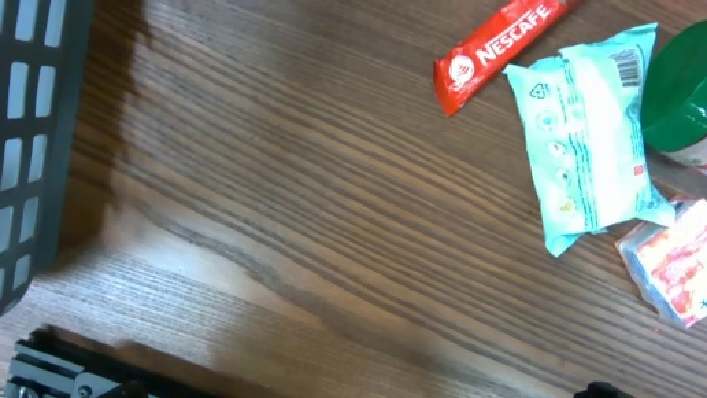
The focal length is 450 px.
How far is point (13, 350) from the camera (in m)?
0.33
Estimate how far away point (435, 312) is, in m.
0.32
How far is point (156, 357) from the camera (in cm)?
33.3
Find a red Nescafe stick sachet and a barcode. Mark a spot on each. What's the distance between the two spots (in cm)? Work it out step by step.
Red Nescafe stick sachet: at (474, 61), depth ≈ 26.5 cm
Barcode: at (628, 59), depth ≈ 24.3 cm
Offset across the image ≈ 8.0 cm
Depth offset = 26.5 − 24.3 = 2.2 cm
Distance = √(offset across the image² + depth offset²) = √(8.0² + 2.2²) = 8.3 cm
